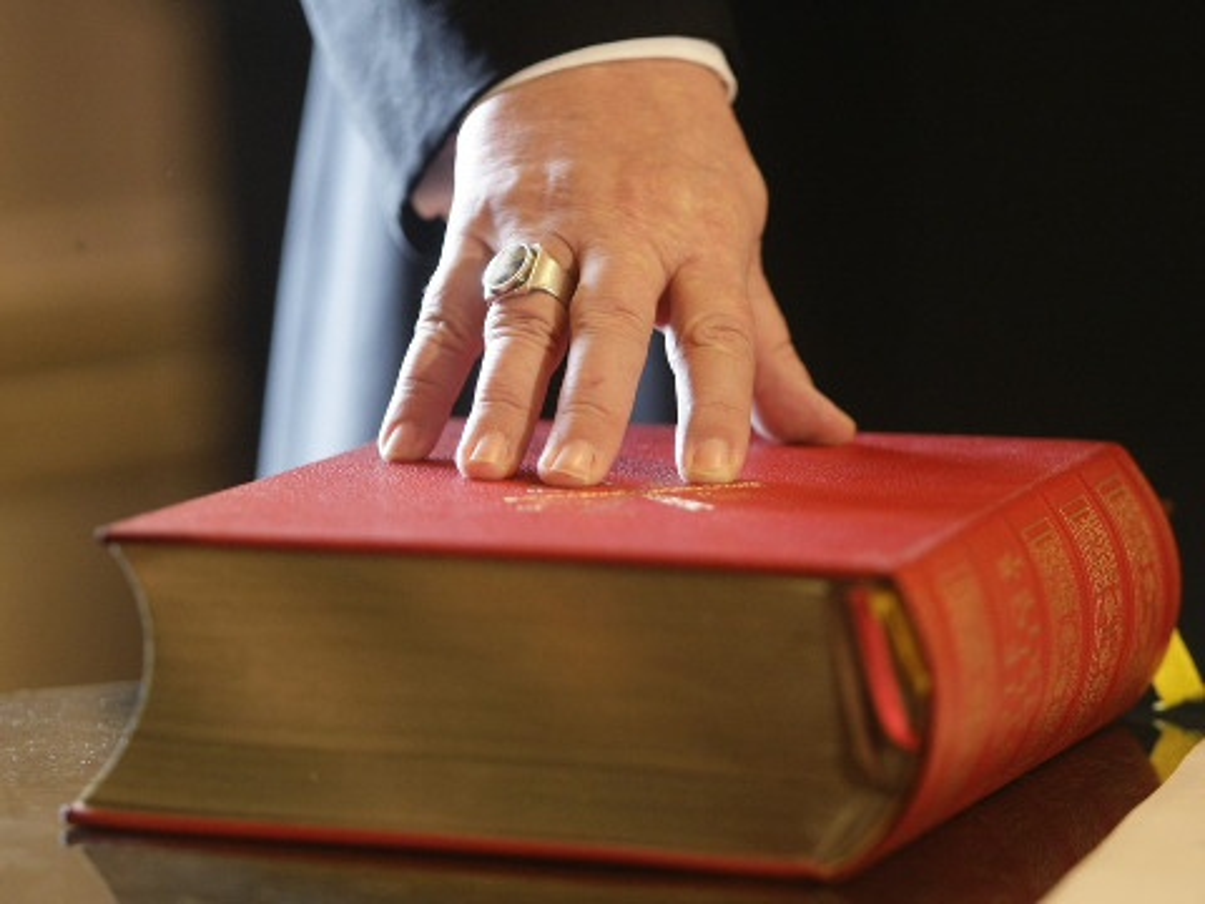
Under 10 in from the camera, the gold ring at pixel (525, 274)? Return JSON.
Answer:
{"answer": false}
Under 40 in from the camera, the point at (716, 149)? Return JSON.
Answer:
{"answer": true}
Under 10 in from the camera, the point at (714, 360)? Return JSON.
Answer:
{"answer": false}
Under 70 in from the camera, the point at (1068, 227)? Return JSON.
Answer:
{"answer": true}
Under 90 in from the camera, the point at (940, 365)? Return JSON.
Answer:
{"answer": true}
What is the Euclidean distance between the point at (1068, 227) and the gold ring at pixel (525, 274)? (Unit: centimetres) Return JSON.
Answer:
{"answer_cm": 31.0}
